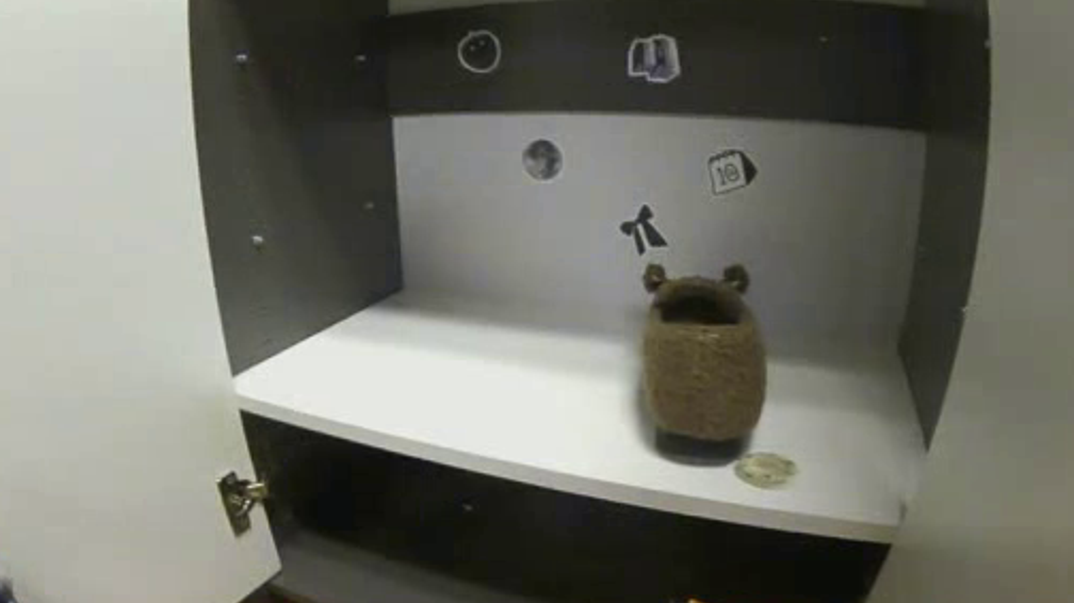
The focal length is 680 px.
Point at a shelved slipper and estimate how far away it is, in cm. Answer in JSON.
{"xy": [706, 367], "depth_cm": 37.8}
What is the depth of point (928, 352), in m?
0.410
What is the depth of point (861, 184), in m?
0.496
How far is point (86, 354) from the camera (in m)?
0.376
